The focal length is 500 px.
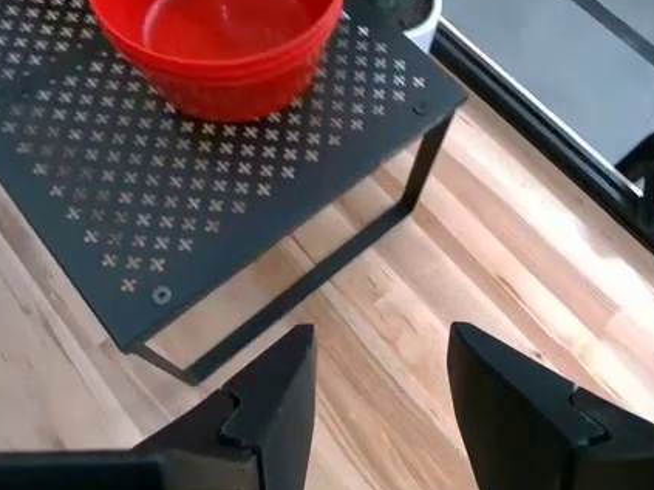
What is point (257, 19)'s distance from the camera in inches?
10.92

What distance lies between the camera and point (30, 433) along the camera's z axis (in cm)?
35.2

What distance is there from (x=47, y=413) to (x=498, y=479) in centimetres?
37.0

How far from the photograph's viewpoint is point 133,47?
215 millimetres

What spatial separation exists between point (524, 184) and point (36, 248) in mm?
414

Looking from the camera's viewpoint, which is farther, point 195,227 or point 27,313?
point 27,313

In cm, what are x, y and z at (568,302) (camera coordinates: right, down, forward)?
(19.8, 4.7, 40.5)

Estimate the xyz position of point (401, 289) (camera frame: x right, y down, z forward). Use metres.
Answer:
(0.060, 0.036, 0.403)

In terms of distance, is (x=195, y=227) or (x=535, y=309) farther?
(x=535, y=309)

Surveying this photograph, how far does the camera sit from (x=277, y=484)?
6.7 cm

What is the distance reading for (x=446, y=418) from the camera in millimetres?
367

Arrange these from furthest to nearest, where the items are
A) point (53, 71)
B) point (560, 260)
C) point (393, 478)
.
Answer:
1. point (560, 260)
2. point (393, 478)
3. point (53, 71)

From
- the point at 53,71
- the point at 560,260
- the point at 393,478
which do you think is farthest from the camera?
the point at 560,260

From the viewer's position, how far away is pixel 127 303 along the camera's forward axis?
0.24m

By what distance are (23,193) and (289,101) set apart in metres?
0.14

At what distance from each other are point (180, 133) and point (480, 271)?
26.1 cm

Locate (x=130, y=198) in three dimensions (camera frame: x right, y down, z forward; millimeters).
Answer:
(-99, -23, 256)

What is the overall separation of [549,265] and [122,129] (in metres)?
0.34

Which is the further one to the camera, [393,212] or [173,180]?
[393,212]

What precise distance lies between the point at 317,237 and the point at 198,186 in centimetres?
17.1

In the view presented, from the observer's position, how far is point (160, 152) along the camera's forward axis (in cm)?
26.7

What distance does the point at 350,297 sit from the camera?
39.9cm

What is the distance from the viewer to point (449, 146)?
0.46 meters
